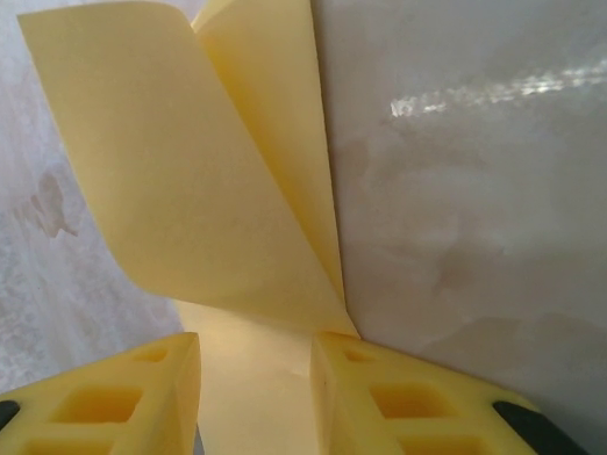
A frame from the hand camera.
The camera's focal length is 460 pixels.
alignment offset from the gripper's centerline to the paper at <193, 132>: 1.1 cm to the left; 4.6 cm up
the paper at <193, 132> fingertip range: 4.7 cm
